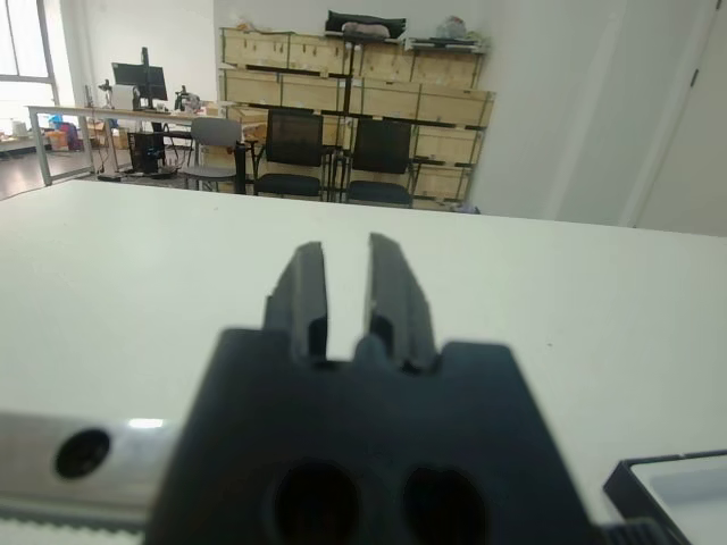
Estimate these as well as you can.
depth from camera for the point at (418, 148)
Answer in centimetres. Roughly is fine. Around 262 cm
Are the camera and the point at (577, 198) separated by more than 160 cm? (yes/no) Yes
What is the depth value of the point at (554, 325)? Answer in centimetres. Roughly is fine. Around 31 cm
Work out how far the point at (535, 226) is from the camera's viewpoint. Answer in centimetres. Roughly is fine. Around 63 cm
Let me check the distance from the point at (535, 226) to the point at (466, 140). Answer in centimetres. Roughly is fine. Around 225 cm
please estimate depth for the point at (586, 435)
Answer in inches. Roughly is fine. Around 8 in
